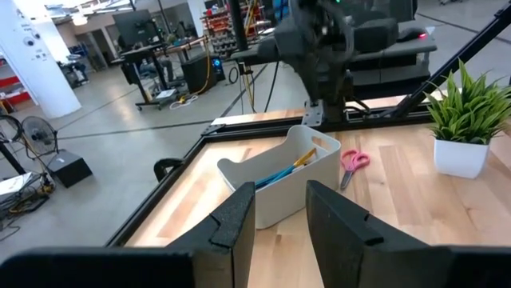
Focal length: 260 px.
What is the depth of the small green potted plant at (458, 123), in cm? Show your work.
True size ~ 15.0 cm
Edges: (436, 166), (485, 75)
Size in the image = sqrt((485 - 436)**2 + (166 - 75)**2) = 103 px
Depth = focal length * true size / size in the image = 260 * 15.0 / 103 = 37.9 cm
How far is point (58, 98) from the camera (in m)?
4.968
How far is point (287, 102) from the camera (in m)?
3.369
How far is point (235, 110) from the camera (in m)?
3.916
